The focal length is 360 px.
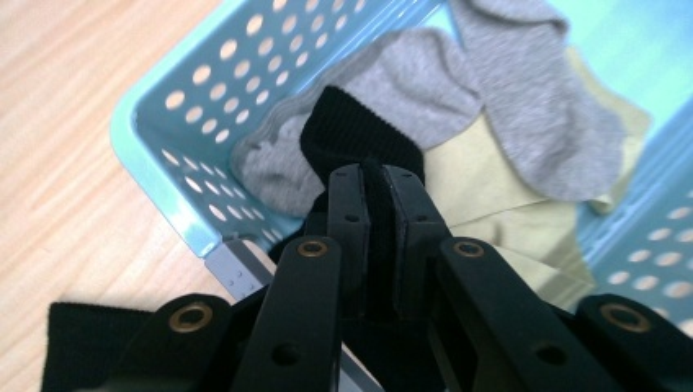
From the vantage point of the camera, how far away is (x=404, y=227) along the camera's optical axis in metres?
0.087

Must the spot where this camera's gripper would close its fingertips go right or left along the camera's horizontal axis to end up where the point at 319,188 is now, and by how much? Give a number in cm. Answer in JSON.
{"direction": "left", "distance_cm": 2.4}

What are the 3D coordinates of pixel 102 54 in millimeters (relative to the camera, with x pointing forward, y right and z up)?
(225, -156, 91)

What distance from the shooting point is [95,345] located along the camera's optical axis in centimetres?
20.2

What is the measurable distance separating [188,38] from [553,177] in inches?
6.96

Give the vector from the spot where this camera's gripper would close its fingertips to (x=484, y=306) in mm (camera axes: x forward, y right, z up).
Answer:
(-52, 14, -17)

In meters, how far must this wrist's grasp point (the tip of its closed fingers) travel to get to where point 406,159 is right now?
0.078

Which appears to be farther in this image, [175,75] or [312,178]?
[312,178]

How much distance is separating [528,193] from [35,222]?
29.0 centimetres

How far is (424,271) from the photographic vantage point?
8.7cm

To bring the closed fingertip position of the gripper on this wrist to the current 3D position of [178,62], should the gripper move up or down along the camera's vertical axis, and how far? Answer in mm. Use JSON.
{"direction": "up", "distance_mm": 53}

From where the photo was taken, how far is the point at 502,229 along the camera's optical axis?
19.2cm

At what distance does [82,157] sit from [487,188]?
243 mm

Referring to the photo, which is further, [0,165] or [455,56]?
[0,165]

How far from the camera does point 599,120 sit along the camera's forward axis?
17.8 cm

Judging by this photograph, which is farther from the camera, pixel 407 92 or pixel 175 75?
pixel 407 92

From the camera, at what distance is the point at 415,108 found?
20.0cm

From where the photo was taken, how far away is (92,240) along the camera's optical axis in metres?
0.211

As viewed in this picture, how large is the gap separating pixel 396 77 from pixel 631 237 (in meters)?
0.155

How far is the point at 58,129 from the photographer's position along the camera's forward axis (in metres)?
0.220

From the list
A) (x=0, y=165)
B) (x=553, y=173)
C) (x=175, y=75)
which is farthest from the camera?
(x=0, y=165)

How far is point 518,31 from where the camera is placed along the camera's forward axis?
0.197 metres

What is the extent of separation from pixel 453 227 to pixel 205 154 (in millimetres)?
138

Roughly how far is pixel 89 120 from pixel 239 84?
4.78 inches

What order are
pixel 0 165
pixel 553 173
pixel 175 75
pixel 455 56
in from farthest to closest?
pixel 0 165
pixel 455 56
pixel 553 173
pixel 175 75

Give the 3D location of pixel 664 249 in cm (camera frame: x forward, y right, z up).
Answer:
(16.6, 14.9, -2.5)

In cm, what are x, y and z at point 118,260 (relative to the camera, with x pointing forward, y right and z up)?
(20.9, -13.6, -3.8)
